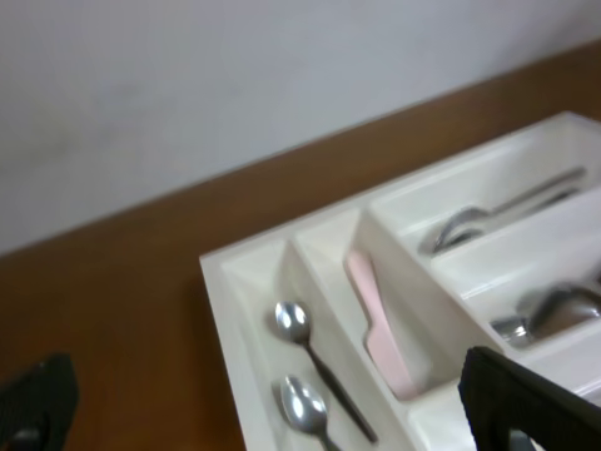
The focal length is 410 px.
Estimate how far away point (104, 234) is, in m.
0.597
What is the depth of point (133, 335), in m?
0.419
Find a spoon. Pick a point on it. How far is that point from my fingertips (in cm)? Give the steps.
Where the fingertips would meet: pixel (268, 370), depth ≈ 9.5 cm
Spoon: pixel (302, 401), depth ≈ 29.3 cm
Ahead = object depth - fingertip depth = 29.3 - 9.5 = 19.8 cm
Right of the fingertips ≈ 2.3 cm
Down from the fingertips ≈ 9.3 cm
Total distance = sqrt(ahead^2 + right^2 + down^2) = sqrt(19.8^2 + 2.3^2 + 9.3^2) = 22.0 cm
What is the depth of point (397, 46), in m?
0.621
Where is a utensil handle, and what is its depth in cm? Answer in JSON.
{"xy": [324, 371], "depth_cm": 32.8}
